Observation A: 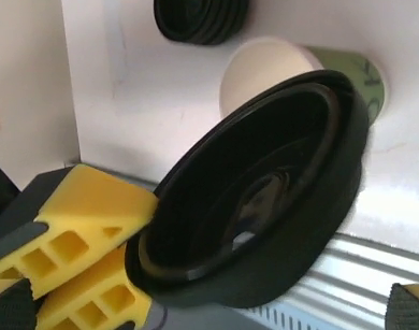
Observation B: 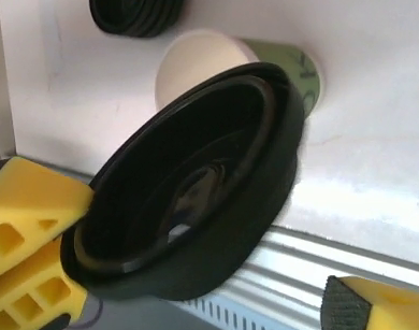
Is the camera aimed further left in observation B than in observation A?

No

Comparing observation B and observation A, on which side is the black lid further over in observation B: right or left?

Left

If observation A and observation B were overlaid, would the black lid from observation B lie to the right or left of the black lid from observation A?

Left

